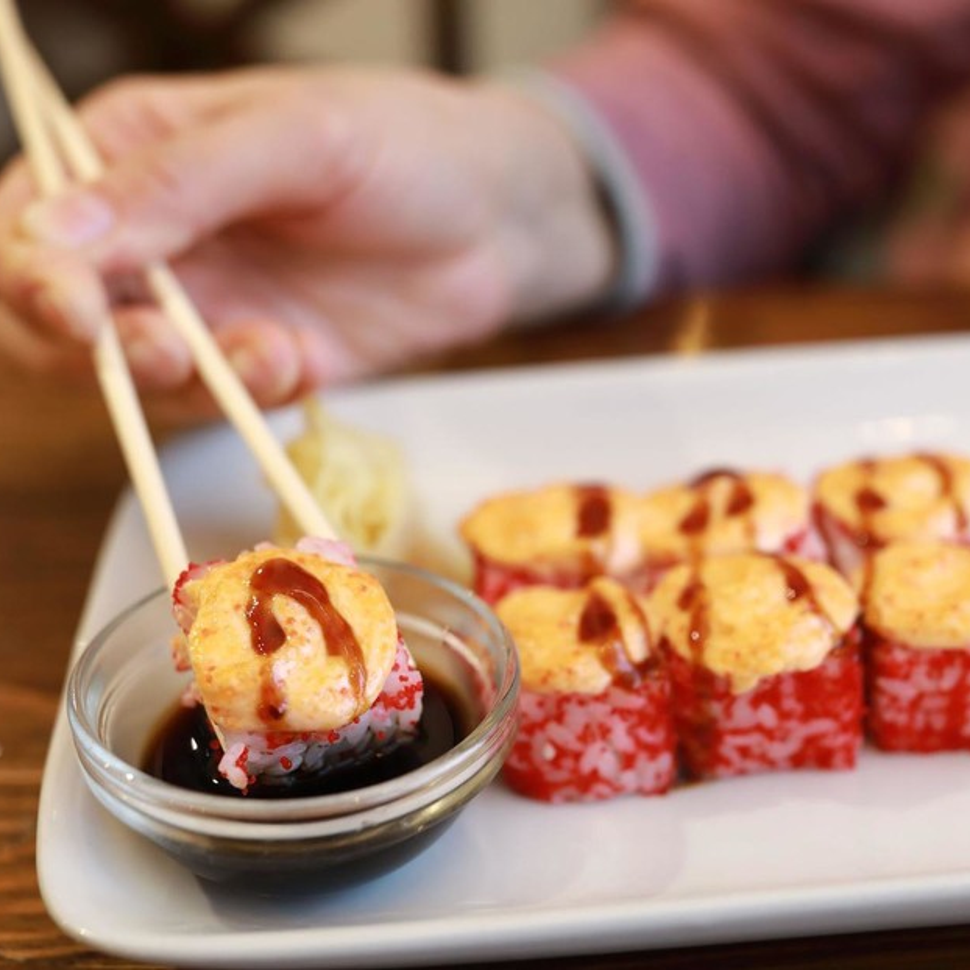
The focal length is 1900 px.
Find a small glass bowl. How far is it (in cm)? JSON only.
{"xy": [317, 824], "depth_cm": 35.3}
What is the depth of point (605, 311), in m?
0.62
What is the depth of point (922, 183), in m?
0.72
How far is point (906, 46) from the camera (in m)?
0.65
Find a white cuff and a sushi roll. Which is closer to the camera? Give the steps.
White cuff: at (608, 183), depth ≈ 61.3 cm
Sushi roll: at (295, 663), depth ≈ 35.3 cm
Comparison: 35.3 < 61.3
Answer: sushi roll
